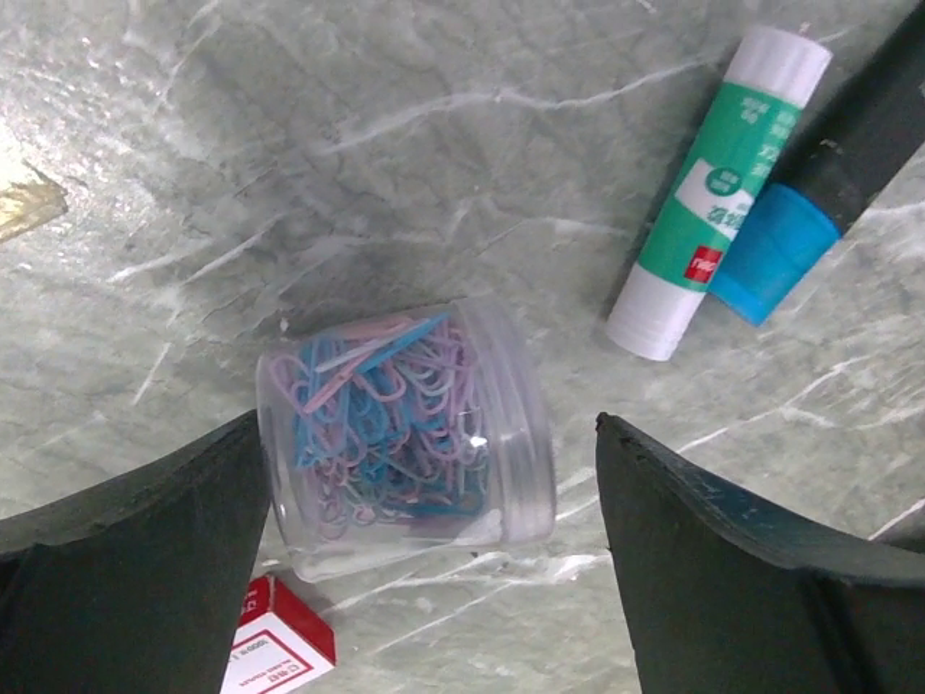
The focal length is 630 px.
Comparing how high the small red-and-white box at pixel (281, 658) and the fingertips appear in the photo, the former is lower.
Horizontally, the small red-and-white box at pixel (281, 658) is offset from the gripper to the left.
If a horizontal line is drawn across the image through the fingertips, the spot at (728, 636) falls below it.
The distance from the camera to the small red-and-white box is 196 mm.
